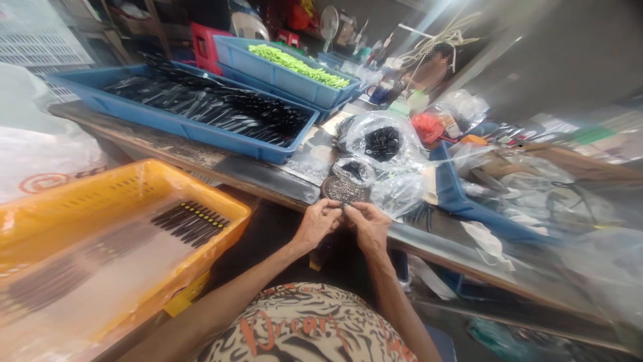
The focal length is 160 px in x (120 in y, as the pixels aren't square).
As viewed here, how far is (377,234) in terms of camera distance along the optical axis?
0.835 feet

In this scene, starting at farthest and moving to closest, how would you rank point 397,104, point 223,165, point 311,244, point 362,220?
point 397,104 > point 223,165 > point 362,220 > point 311,244

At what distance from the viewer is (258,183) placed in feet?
1.016

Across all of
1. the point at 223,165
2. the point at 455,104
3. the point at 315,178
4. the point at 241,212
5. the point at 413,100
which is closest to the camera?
the point at 223,165

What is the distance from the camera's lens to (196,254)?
0.317 metres

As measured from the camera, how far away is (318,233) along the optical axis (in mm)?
241

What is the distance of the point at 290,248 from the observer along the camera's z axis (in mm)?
228

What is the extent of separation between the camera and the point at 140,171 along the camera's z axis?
1.389ft

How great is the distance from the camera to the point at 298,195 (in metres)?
0.317

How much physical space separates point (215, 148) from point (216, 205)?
9.04 inches

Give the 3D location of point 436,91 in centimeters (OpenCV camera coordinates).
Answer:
(332.4, -333.7, 439.1)

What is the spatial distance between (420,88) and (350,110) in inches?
59.16

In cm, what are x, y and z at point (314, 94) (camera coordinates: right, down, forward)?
(-0.9, -34.8, 47.8)

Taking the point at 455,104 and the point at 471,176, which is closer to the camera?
the point at 471,176

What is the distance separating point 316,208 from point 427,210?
329mm

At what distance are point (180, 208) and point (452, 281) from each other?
1.113m

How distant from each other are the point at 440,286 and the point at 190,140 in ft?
4.539

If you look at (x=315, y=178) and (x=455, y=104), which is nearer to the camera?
(x=315, y=178)

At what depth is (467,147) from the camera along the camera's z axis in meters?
0.449

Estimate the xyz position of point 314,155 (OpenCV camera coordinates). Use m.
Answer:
(-0.009, -0.093, 0.435)

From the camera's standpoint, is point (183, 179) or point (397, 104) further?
point (397, 104)

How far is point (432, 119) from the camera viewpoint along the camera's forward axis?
821 millimetres

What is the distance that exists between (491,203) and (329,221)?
0.472m
